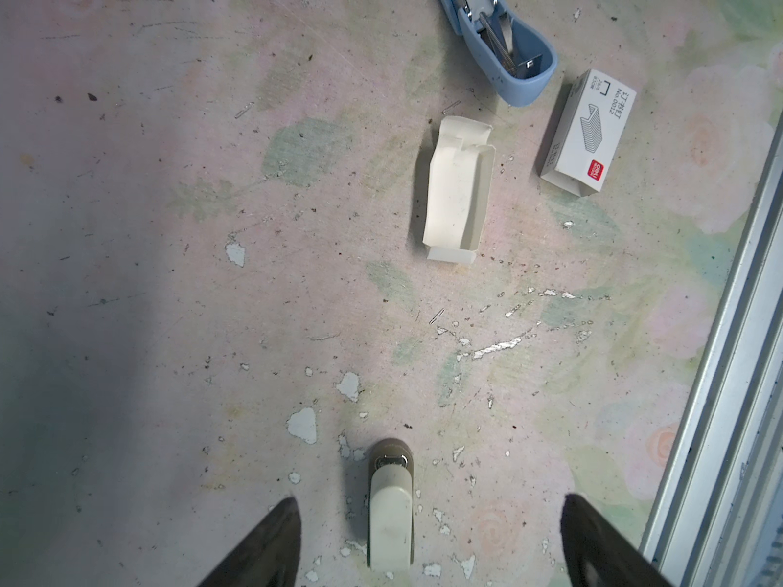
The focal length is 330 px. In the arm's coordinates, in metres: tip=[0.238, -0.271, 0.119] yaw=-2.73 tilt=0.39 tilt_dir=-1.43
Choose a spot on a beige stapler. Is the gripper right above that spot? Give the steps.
Beige stapler: at (390, 508)
Where the gripper would land: (406, 389)
Gap right in the image: about -0.010 m
Gap up in the image: about -0.053 m
Image right, in the arm's axes = (cos(yaw), sin(yaw)) = (cos(-2.73), sin(-2.73)) = (-0.916, -0.400)
Image up, in the arm's axes = (-sin(yaw), cos(yaw)) = (0.400, -0.916)
Move = gap right * image right + gap up * image up = -0.010 * (-0.916, -0.400) + (-0.053) * (0.400, -0.916) = (-0.012, 0.053) m
Target = tip + move = (0.238, -0.271) + (-0.012, 0.053) = (0.226, -0.218) m
Distance to move = sqrt((-0.012)^2 + 0.053^2) = 0.054 m
Lined up (within 0.02 m)? 0.054 >= 0.02, so no
